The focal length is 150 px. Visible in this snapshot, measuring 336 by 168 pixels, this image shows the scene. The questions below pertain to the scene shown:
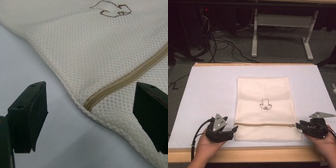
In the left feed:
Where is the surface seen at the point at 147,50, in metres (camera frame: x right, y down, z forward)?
(0.084, -0.045, 0.205)

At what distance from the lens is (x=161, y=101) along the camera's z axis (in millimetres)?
77

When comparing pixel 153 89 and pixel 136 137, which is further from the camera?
pixel 136 137

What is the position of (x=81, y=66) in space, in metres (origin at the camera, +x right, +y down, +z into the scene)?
(-0.003, -0.022, 0.196)

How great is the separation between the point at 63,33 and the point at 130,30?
0.103m

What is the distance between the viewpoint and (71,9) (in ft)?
0.909

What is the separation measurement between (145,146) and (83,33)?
170mm

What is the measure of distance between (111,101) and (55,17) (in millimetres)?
166

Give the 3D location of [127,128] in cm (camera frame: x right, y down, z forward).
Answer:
(4.2, 4.3, 14.8)

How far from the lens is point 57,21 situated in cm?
23.4

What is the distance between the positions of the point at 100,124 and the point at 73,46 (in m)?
0.114

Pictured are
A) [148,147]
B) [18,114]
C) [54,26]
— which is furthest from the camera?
[54,26]

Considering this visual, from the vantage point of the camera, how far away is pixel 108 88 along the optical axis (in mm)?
170

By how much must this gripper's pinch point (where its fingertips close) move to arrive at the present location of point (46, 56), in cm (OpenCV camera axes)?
(-5.3, -4.4, 8.4)

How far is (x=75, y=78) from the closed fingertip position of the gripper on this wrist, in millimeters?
73

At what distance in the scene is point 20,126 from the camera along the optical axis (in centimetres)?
6.8

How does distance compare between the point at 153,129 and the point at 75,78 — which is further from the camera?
the point at 75,78

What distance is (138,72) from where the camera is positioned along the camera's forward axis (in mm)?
187

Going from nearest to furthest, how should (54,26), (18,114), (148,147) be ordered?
(18,114), (148,147), (54,26)

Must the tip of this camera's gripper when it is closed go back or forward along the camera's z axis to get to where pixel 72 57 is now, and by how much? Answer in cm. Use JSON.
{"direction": "forward", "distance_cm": 9.0}

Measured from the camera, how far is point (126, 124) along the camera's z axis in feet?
0.491

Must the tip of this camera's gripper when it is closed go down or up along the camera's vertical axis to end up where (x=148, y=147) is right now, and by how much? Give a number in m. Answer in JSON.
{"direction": "down", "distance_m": 0.048}

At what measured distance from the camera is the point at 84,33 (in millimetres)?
230

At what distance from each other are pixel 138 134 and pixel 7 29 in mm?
249

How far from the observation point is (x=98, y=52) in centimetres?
20.9

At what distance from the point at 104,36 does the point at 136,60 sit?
6.6 centimetres

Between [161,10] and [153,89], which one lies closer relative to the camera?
[153,89]
